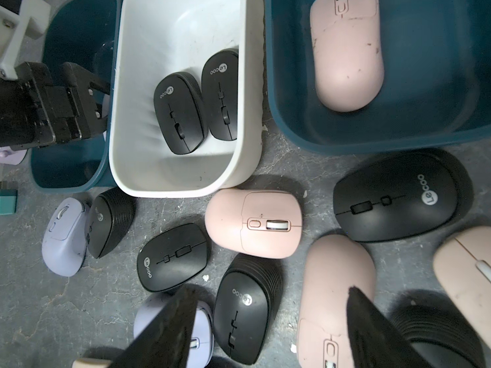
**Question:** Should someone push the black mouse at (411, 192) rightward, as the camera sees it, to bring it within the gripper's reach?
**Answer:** no

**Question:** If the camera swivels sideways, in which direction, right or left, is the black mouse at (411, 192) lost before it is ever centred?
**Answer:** left

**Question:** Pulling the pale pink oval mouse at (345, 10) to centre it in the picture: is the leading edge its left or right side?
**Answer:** left

